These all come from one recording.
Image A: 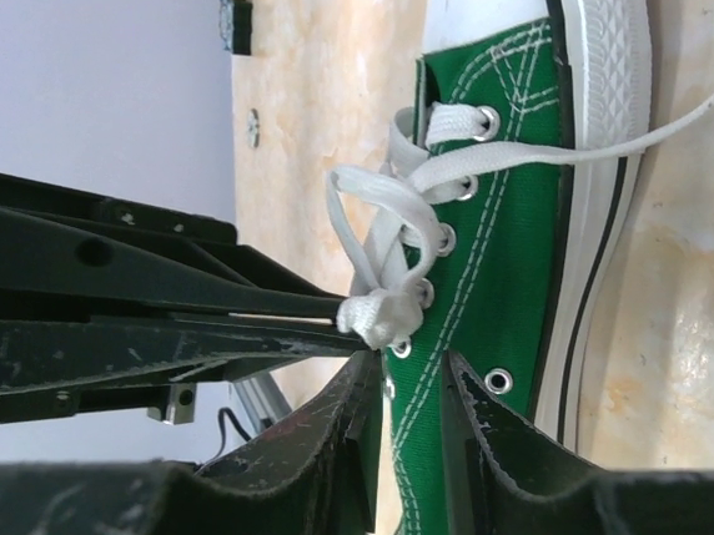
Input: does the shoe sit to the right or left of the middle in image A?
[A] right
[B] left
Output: [A] right
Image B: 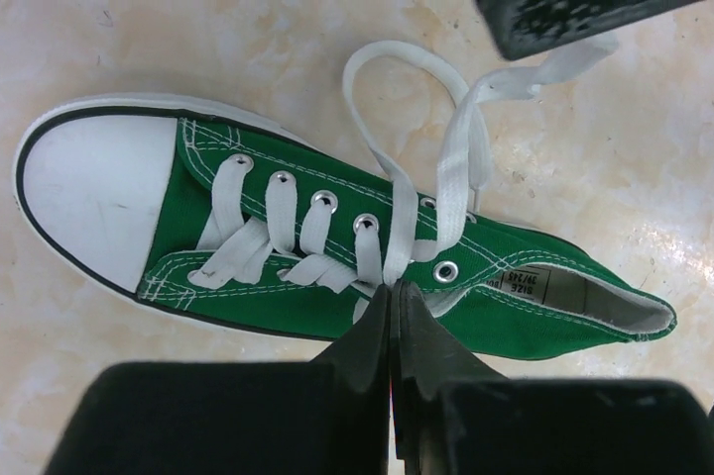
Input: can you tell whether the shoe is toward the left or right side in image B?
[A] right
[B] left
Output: [B] left
